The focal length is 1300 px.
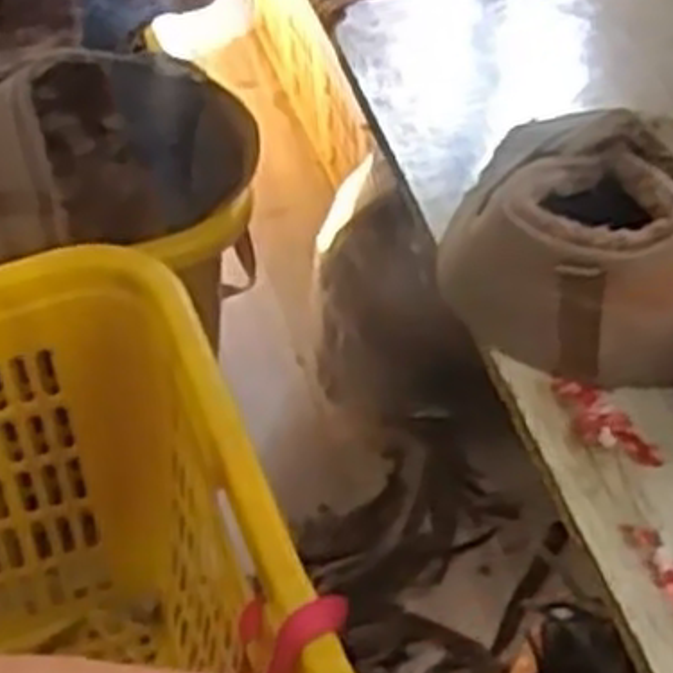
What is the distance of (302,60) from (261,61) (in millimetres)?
265

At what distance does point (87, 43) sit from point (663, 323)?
20.60 inches

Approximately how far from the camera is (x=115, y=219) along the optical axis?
994 mm

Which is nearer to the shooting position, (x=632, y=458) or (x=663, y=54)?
(x=632, y=458)

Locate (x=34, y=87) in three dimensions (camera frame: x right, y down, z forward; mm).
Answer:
(-225, -186, 956)

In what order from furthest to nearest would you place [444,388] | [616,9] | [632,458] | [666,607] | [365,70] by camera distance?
[444,388]
[616,9]
[365,70]
[632,458]
[666,607]

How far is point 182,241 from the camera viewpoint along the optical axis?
98.9 cm

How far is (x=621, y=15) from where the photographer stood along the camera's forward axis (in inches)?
37.44

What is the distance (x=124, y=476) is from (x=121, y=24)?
370mm

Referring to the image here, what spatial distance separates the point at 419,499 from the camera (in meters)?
1.304

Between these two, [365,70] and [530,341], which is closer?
[530,341]

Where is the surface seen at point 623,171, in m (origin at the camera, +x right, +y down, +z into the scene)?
(0.138, -0.079, 0.623)

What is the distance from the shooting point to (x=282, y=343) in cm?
158.0

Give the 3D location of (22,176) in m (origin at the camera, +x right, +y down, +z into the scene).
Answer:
(-0.231, -0.117, 0.949)

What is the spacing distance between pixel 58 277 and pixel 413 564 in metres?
0.497

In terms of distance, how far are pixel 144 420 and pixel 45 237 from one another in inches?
7.48

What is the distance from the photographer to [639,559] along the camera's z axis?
59.9 centimetres

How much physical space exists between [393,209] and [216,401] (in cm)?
45.7

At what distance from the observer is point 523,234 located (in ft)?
1.994

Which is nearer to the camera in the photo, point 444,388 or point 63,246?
point 63,246

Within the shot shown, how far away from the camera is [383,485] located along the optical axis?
1.309m

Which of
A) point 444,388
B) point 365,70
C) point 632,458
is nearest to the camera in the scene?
point 632,458

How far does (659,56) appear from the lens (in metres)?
0.924
